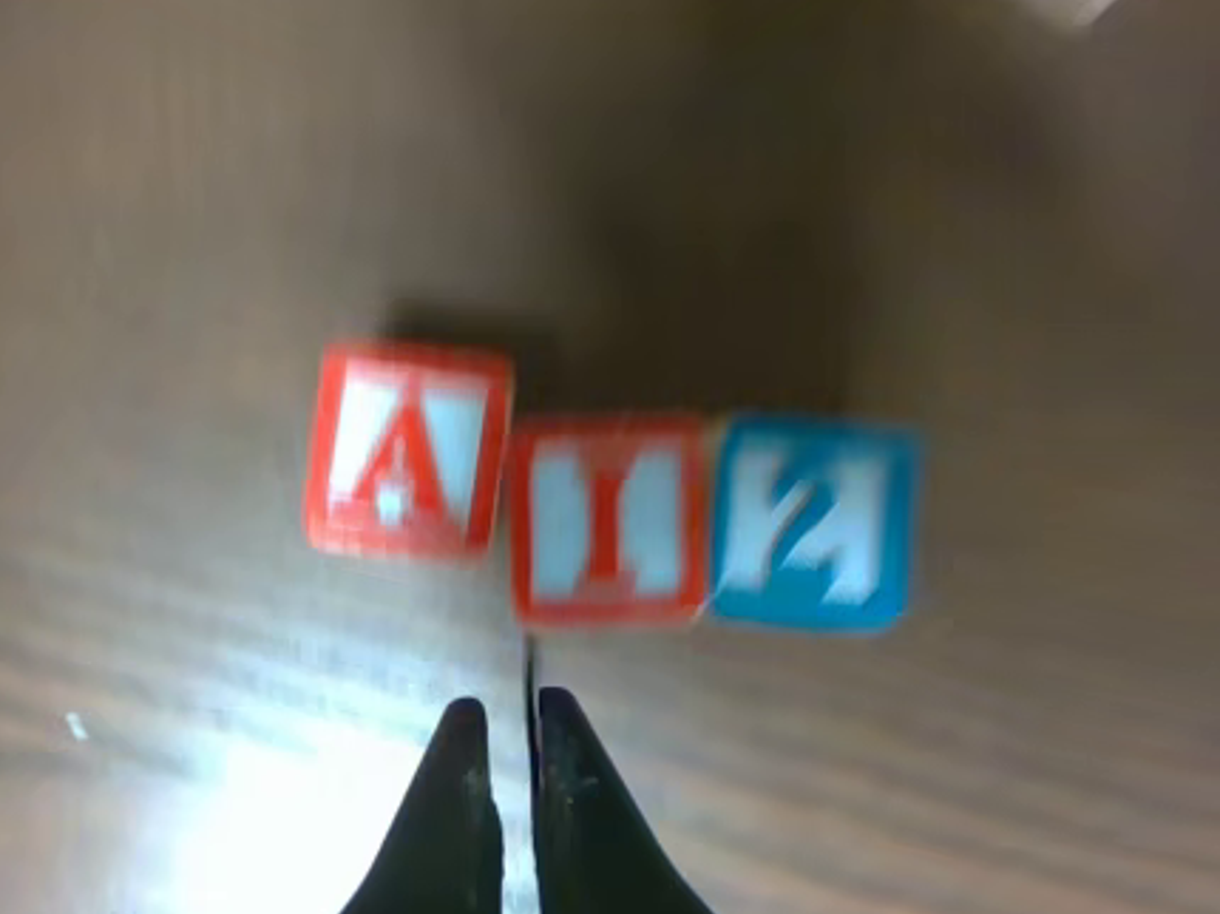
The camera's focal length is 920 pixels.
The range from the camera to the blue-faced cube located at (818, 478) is 6 inches.
